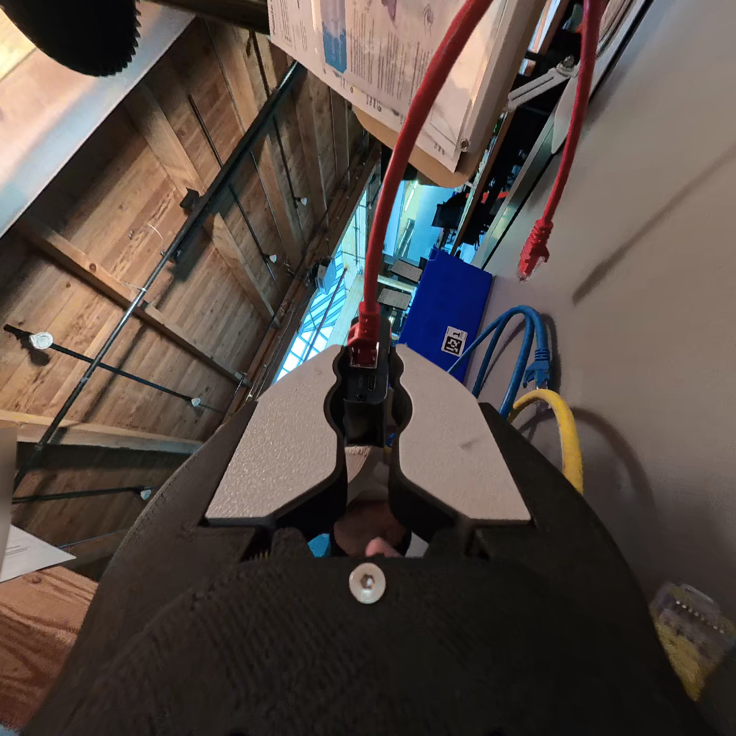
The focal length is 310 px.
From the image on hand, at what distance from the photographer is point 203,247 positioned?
373.2cm

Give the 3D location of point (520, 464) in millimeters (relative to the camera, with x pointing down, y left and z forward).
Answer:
(23, -37, 75)

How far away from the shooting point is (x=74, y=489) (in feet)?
10.229

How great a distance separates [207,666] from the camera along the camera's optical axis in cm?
4.1

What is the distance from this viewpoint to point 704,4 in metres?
0.173

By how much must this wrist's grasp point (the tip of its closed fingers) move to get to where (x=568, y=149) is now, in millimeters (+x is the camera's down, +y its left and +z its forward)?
(-97, -96, 4)

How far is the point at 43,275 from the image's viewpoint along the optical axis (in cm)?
224.8

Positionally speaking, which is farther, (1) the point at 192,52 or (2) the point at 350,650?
(1) the point at 192,52

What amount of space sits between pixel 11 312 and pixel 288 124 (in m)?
4.100

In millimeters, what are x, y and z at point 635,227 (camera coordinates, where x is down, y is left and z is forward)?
(-74, -141, 163)

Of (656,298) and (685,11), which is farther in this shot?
(685,11)

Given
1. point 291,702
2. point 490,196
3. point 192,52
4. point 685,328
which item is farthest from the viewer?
point 192,52

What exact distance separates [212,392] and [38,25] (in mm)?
4721

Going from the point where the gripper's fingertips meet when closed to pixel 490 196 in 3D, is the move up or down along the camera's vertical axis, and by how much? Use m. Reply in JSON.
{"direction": "up", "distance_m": 1.058}

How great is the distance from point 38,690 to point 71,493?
341.3 cm

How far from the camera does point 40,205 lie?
2113mm

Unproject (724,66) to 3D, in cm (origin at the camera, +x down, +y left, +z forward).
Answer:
(-13.7, -16.2, 14.0)

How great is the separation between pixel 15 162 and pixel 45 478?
9.368ft

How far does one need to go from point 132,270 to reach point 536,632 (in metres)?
3.778

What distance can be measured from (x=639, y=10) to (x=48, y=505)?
4.471m

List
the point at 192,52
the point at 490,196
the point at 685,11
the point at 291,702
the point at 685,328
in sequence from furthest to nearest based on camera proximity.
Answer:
the point at 192,52
the point at 490,196
the point at 685,11
the point at 685,328
the point at 291,702

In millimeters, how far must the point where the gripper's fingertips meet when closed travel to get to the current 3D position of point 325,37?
530

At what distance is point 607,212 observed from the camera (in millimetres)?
199

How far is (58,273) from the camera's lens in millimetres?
2340

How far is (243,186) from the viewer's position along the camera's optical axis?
4017 millimetres

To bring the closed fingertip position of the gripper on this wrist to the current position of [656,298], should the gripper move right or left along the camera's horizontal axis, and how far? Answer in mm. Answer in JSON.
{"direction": "right", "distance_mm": 122}

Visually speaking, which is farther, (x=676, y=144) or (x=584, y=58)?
(x=676, y=144)
